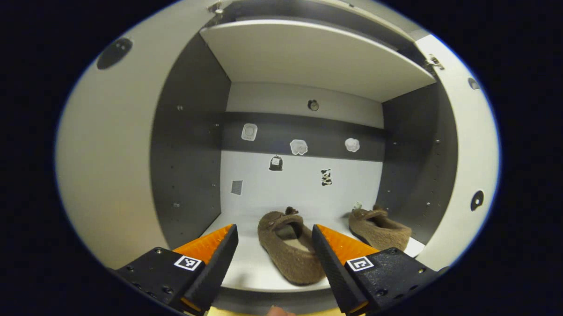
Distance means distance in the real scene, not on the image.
Report the point-to-point distance between point (300,172) and point (211,158). Tell me briefly.
=> The distance from point (300,172) to point (211,158) is 9.0 inches.
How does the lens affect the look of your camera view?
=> Strong fisheye distortion, with dark edges
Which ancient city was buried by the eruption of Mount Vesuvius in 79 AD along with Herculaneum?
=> Pompeii
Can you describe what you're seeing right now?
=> I'm looking through a wide-angle lens into an open white-and-grey cabinet with a pair of fuzzy brown shoes at the bottom, and my gripper's black and orange fingers are in front of it.
Can you tell how far the square black-and-white coded markers located at (187,262) is from the camera? Answer in a sentence.
=> The distance between the lens and the square black-and-white coded markers located at (187,262) is 2.1 inches.
